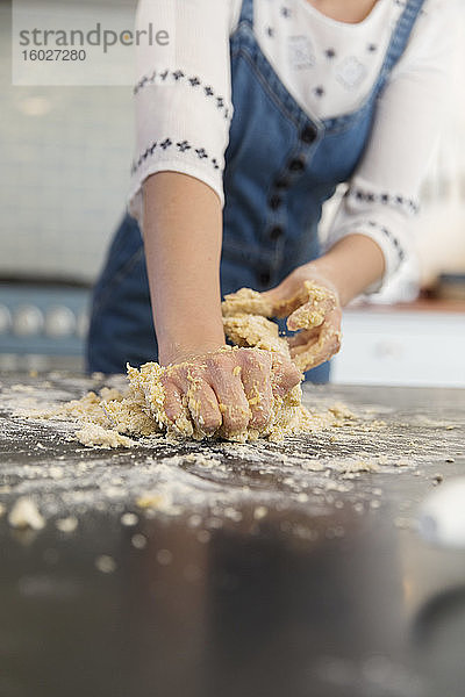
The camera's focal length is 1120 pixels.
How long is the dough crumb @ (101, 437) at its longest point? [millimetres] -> 37 mm
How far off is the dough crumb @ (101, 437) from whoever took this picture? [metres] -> 0.701 m
